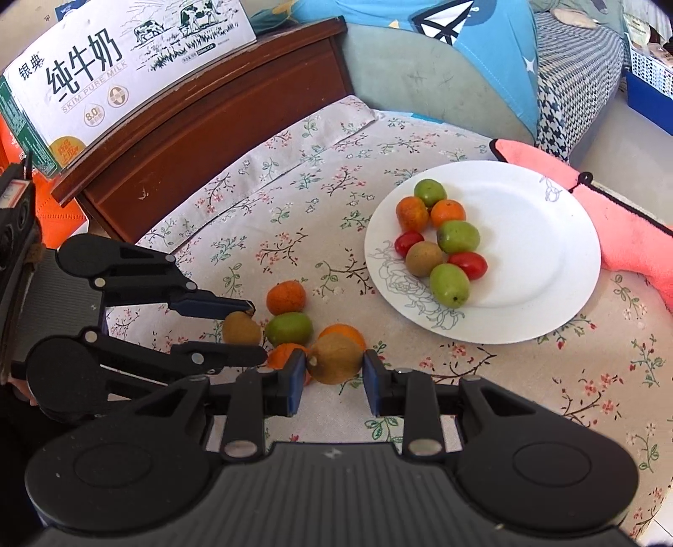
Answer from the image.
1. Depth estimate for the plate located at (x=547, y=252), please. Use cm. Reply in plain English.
Its depth is about 20.9 cm.
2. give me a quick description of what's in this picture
Two black grippers are over a floral cloth with small green, orange and brown fruits on it, next to a white plate holding more fruit, with a milk carton box and a bed in the background.
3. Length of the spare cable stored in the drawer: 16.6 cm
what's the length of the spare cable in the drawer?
16.6 cm
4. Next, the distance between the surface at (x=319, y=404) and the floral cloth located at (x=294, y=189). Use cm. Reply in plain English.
The distance is about 26.4 cm.
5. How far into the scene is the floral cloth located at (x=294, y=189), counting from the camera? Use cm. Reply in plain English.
Estimated at 37.4 cm.
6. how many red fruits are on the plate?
There are two red fruits on the plate.
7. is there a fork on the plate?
No, there's no fork on the plate.
